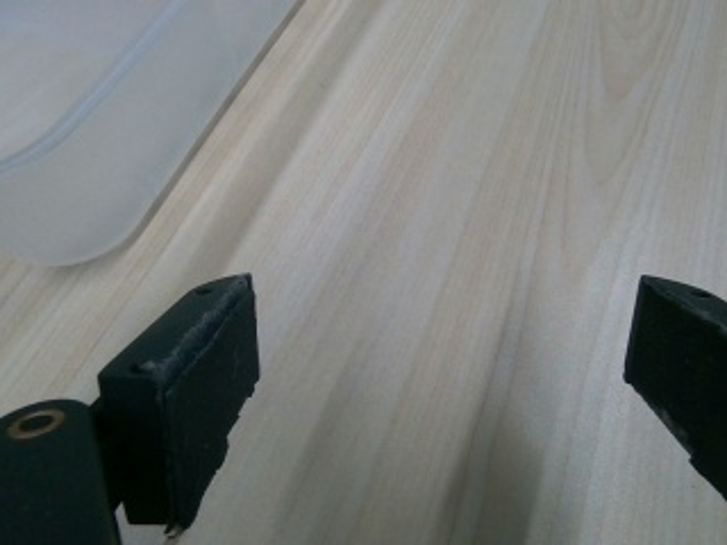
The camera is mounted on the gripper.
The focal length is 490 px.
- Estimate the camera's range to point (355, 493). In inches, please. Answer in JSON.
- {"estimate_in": 5}
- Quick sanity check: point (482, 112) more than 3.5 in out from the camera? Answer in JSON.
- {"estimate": true}
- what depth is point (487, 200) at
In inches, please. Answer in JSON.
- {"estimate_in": 6}
